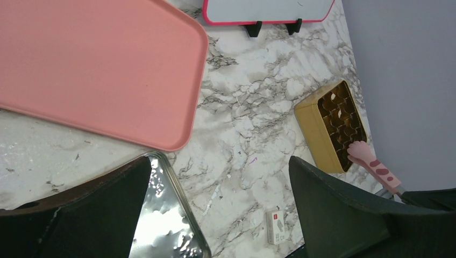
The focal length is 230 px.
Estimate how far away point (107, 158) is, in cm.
27.9
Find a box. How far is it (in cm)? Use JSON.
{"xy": [274, 216], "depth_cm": 41.6}
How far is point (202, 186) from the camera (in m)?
0.35
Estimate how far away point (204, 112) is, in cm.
37.6
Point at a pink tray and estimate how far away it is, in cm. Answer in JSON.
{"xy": [103, 57], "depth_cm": 29.1}
